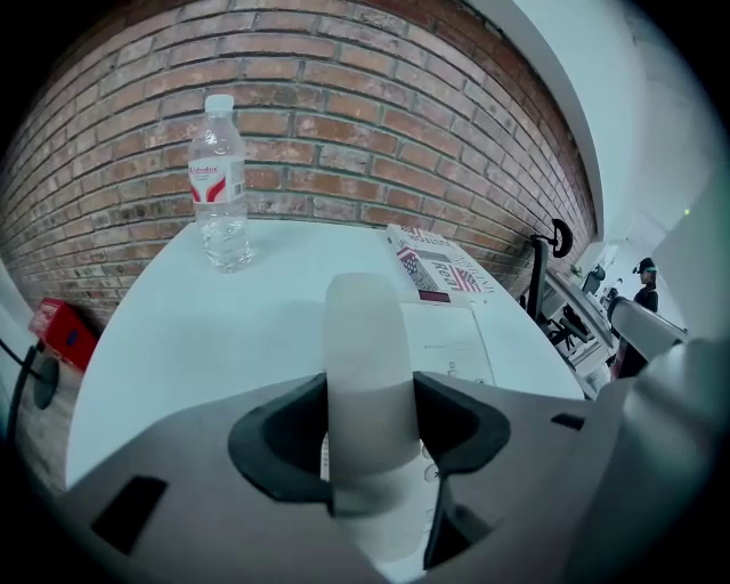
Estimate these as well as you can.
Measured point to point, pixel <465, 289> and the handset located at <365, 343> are 26 cm apart.
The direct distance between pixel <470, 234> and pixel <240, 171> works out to 70 cm.
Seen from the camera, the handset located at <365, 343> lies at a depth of 9 cm.
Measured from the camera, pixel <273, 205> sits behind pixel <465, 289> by 8 cm.
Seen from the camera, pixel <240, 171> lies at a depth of 15 cm.
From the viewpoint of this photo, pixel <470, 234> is 59 cm away.
